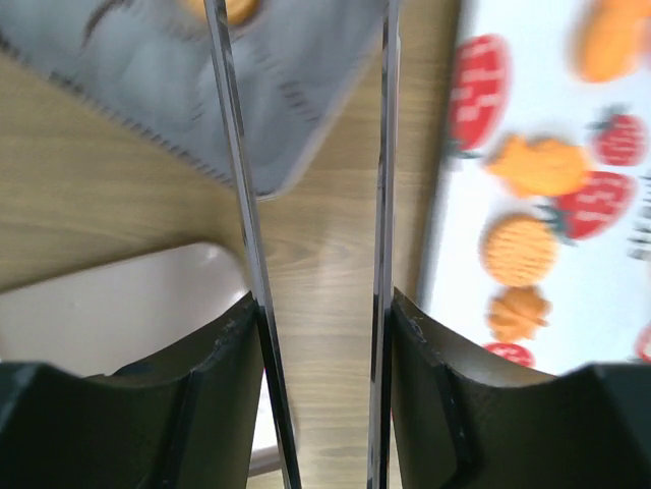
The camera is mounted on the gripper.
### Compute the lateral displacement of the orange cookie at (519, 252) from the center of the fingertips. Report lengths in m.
right 0.129 m

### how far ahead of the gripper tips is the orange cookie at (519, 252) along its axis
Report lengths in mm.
approx. 84 mm

